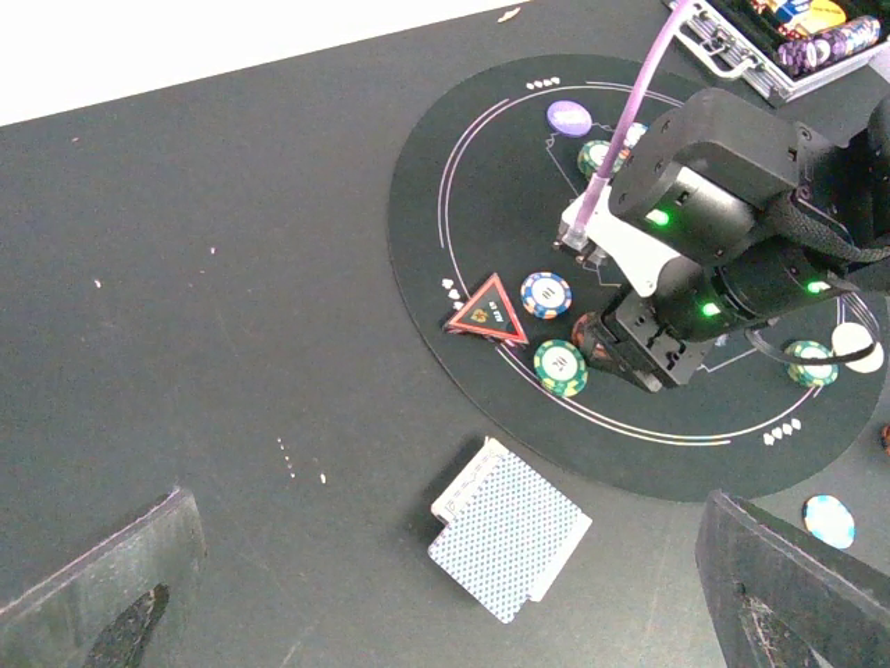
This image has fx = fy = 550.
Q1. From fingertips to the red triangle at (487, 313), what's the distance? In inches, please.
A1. 13.6 in

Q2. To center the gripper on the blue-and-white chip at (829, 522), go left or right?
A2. right

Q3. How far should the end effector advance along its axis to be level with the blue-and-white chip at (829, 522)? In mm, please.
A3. 247 mm

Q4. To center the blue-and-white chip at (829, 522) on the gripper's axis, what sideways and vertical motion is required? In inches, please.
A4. right 11.5 in / down 9.3 in

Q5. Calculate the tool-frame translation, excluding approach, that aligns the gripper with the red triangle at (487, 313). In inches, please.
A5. right 1.1 in / down 3.9 in

